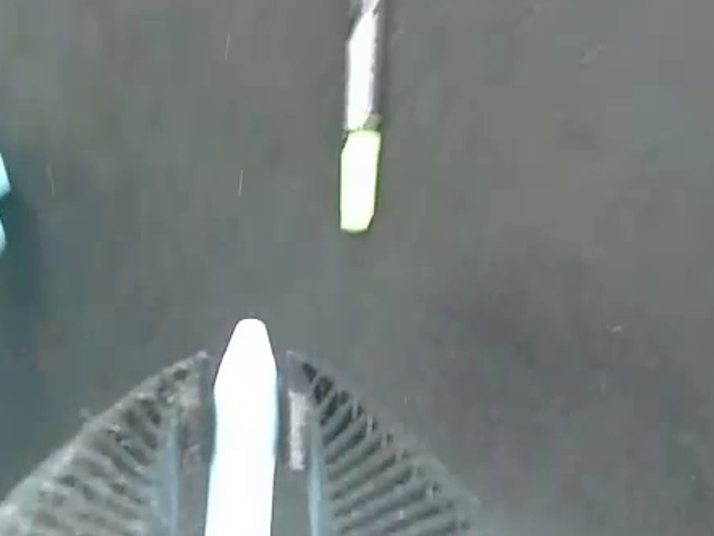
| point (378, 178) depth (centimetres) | 24.9 |
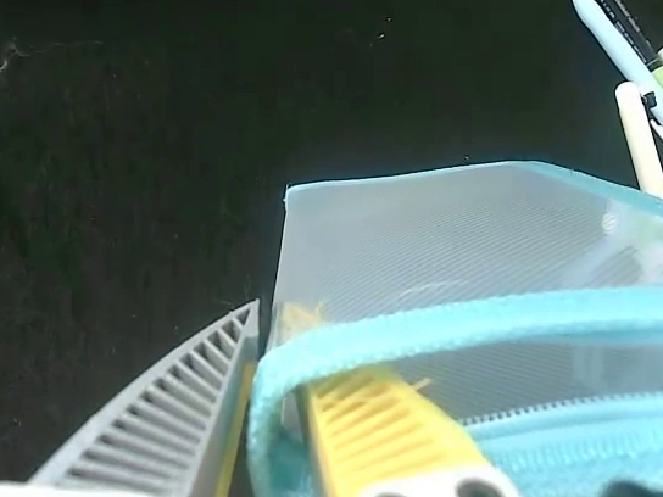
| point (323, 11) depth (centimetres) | 36.8 |
